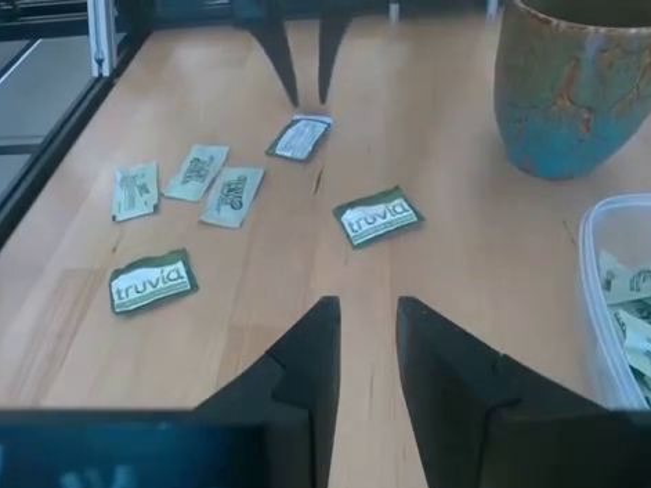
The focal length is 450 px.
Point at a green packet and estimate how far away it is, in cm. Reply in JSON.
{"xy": [156, 278], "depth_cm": 28.6}
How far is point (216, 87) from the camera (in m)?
0.444
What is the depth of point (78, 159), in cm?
38.7
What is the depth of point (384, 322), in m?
0.252
